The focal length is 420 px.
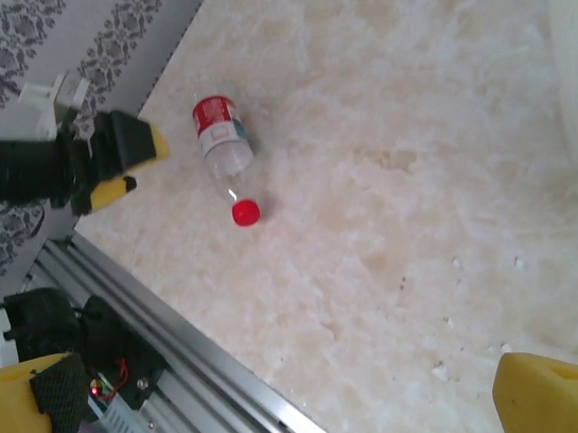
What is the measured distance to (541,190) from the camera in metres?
0.37

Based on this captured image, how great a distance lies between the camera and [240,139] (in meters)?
0.53

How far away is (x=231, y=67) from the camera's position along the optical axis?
0.66 m

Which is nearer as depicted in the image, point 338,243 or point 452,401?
point 452,401

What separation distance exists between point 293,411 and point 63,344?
271 millimetres

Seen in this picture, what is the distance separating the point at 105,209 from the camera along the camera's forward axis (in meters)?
0.71

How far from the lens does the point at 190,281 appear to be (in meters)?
0.55

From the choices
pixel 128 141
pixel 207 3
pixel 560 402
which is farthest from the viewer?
pixel 207 3

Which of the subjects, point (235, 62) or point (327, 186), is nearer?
point (327, 186)

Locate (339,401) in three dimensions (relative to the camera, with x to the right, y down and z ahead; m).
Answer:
(0.048, 0.175, 0.394)

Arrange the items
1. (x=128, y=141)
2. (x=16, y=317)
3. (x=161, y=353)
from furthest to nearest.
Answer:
(x=161, y=353) > (x=16, y=317) > (x=128, y=141)

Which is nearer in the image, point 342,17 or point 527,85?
point 527,85

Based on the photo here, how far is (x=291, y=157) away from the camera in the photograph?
1.746 feet

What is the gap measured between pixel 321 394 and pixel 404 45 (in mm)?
405

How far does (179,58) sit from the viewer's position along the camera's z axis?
753mm

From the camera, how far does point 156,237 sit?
24.14 inches

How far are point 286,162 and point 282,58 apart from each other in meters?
0.18

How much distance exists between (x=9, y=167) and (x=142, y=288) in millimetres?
282

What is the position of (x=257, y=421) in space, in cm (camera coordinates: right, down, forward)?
(-3.3, 21.4, 43.3)

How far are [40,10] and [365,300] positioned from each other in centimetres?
66.8

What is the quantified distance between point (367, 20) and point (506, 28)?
17.6cm

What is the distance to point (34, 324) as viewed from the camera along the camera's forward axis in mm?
449

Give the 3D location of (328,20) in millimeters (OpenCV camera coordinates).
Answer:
(55, -275, 585)
